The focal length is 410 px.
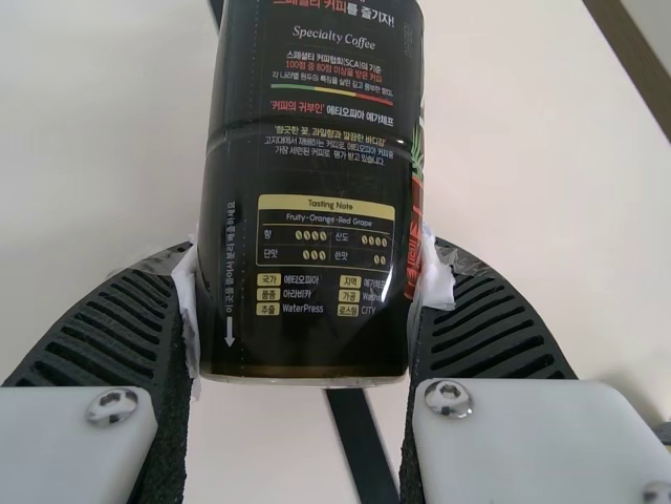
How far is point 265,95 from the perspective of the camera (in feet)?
0.31

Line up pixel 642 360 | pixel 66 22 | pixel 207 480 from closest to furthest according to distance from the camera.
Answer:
pixel 207 480
pixel 66 22
pixel 642 360

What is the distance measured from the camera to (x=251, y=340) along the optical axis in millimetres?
89

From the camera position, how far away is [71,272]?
0.583 ft

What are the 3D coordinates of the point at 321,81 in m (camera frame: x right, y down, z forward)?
(-0.004, -0.039, 0.095)

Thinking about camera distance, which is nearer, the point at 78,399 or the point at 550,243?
the point at 78,399

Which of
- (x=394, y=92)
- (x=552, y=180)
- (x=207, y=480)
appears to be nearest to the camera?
(x=394, y=92)

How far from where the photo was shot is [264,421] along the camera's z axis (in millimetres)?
177

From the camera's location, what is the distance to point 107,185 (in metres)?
0.19

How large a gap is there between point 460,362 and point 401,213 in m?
0.04

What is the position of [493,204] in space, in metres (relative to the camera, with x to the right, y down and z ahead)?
(0.096, -0.029, 0.252)

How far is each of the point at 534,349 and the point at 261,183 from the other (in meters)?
0.07

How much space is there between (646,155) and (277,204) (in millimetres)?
332

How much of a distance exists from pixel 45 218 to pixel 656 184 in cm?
38.5

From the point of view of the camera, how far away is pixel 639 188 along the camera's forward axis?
292 millimetres

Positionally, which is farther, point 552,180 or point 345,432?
point 552,180

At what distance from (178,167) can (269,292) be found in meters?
0.14

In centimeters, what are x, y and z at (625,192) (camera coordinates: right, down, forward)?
(20.3, -4.2, 28.7)

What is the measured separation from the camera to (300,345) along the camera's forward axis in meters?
0.09

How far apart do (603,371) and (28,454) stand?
266mm

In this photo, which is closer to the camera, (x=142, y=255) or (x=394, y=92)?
(x=394, y=92)

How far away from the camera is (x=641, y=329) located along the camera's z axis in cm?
25.0

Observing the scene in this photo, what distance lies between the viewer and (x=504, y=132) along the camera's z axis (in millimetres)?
276
